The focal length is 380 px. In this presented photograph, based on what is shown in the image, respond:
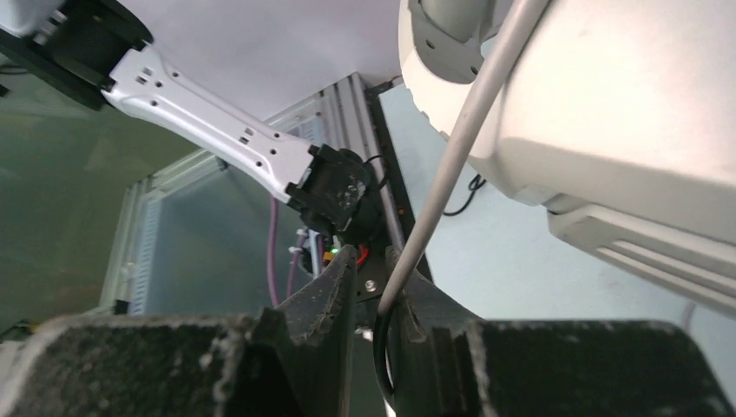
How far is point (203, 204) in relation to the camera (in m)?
0.693

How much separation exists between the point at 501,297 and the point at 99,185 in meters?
1.185

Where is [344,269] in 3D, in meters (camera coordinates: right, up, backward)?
(-0.008, -0.018, -0.113)

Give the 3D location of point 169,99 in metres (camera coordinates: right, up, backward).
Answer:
(-0.192, 0.104, -0.353)

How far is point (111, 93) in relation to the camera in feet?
1.114

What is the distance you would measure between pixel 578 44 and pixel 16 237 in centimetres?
164.7

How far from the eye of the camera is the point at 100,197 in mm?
1131

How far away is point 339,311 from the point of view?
0.281ft

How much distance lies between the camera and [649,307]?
1.096ft

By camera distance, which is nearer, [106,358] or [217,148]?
[106,358]

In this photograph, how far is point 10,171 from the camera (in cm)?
100.5

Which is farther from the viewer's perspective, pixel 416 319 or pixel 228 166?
pixel 228 166

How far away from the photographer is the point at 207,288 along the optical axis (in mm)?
588

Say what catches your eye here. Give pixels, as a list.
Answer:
- grey cable (452, 152)

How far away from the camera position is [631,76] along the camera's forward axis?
44 mm

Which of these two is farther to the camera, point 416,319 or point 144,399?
point 416,319

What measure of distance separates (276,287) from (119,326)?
1.690 ft

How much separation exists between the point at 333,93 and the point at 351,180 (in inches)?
13.07
